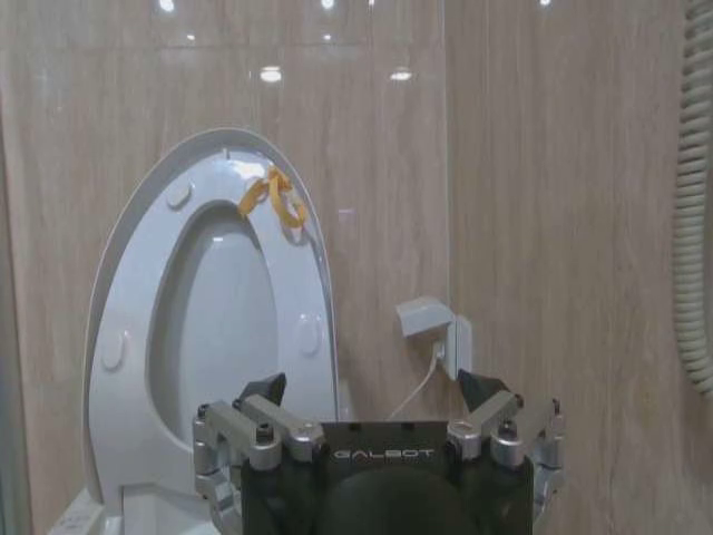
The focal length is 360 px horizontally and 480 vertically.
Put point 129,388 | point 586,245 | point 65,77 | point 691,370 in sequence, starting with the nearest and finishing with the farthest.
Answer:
point 691,370, point 586,245, point 129,388, point 65,77

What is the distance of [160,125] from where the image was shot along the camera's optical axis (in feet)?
2.82

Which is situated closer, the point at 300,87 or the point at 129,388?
the point at 129,388

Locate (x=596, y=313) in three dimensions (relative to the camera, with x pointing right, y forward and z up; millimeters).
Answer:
(270, 405, -36)

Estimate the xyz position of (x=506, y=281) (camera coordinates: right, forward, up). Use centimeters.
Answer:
(25.4, 61.9, -1.3)

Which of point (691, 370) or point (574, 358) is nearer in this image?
point (691, 370)

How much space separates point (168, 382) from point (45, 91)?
66.3 centimetres

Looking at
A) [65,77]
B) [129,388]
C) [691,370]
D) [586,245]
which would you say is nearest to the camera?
[691,370]

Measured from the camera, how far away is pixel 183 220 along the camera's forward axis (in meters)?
0.59

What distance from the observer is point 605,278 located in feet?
1.28

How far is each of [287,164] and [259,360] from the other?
0.837 feet

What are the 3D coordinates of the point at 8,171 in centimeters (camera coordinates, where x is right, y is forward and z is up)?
(-83.2, 85.3, 17.7)

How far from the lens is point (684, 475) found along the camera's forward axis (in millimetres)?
305

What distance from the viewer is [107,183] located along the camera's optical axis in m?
0.87

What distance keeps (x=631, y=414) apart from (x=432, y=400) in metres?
0.59

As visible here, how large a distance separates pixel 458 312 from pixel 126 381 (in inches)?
26.88

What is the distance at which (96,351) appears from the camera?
1.793 feet

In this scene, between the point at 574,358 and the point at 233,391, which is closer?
the point at 574,358

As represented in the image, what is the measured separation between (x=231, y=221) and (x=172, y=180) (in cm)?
11.3

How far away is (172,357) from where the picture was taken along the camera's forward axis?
593mm

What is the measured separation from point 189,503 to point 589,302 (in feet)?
2.00

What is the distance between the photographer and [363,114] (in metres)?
0.90

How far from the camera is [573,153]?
43.9cm
